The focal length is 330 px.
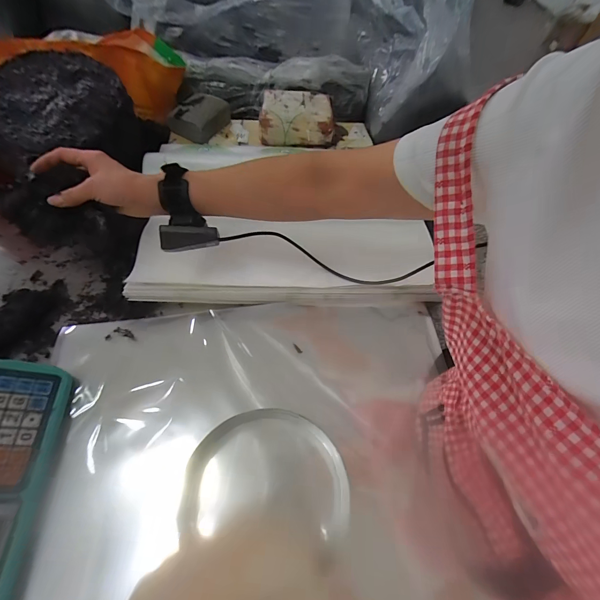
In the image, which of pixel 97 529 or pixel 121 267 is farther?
pixel 121 267

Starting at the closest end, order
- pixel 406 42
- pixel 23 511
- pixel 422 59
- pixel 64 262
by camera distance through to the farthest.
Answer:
pixel 23 511
pixel 64 262
pixel 422 59
pixel 406 42

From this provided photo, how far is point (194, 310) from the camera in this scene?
18.78 inches

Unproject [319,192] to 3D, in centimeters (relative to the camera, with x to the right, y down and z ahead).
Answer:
(2.0, -11.1, 33.5)

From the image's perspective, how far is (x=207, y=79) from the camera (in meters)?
0.754

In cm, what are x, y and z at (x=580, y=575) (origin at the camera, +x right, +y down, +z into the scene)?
(16.9, 16.6, 19.6)

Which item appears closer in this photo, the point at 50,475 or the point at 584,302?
the point at 584,302

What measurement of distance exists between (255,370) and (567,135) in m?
0.422

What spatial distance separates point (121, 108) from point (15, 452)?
0.484 meters

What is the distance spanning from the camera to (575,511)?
0.614ft

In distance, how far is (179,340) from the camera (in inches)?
18.09

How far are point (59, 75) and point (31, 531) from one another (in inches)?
23.76

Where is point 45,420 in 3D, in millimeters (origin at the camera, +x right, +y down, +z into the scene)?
(-287, 136, 368)

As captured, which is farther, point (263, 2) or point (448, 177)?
point (263, 2)

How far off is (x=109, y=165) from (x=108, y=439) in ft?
1.077

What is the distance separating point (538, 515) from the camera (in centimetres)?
21.5

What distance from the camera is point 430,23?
563 millimetres

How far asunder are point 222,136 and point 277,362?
0.489m

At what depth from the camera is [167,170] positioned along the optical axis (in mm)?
368

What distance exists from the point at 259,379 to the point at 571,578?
36.9 cm

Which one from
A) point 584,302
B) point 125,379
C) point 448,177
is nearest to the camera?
point 584,302

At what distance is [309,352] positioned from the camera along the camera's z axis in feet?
1.705

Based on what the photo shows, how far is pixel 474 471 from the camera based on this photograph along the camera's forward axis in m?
0.334
